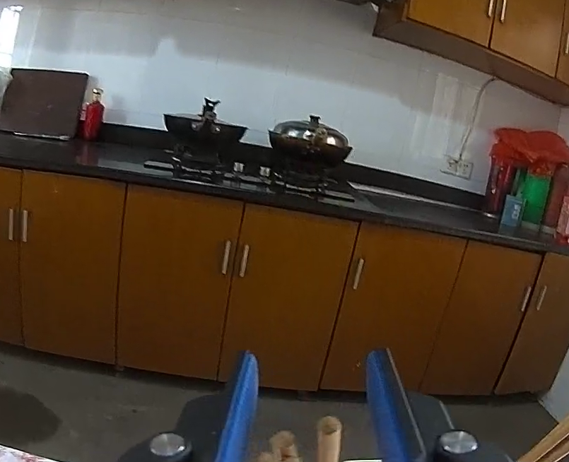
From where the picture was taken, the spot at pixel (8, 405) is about 115.5 centimetres away.
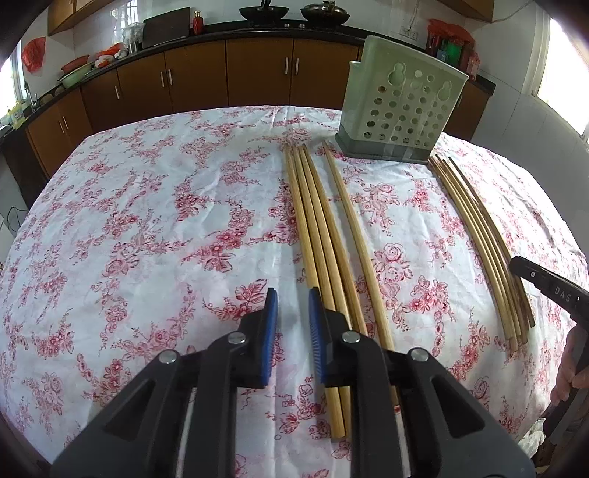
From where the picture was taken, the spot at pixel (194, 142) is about 24.4 centimetres away.
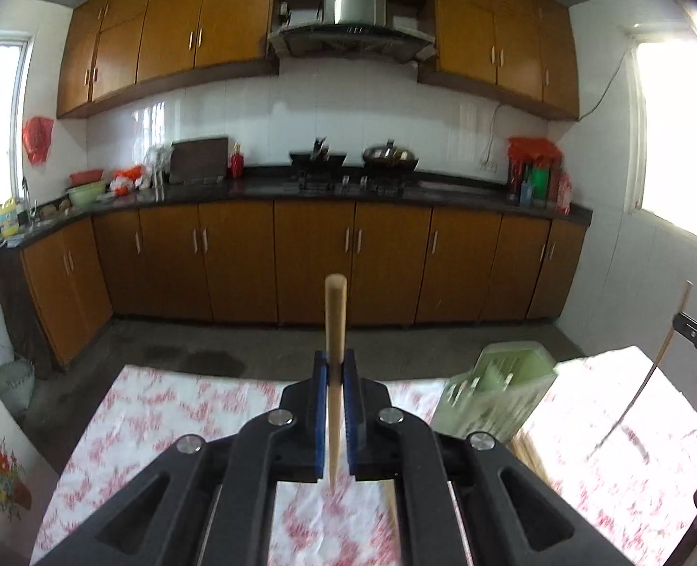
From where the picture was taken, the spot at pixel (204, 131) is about 160.8 centimetres away.
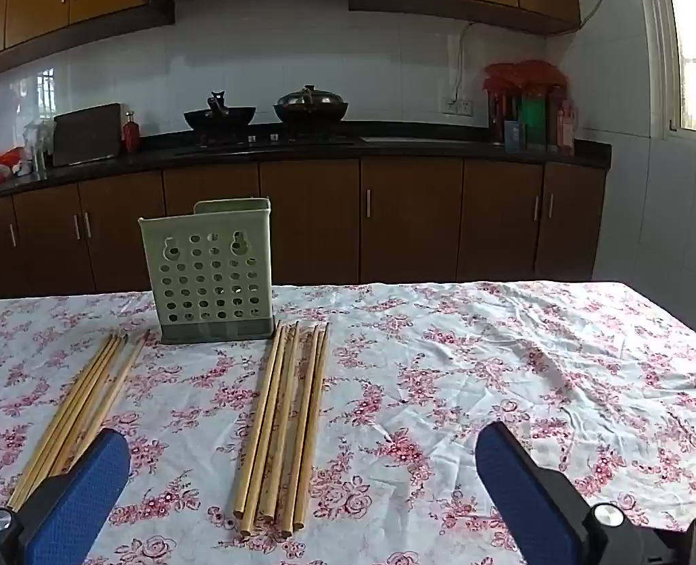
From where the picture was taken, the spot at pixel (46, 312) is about 49.2 centimetres away.
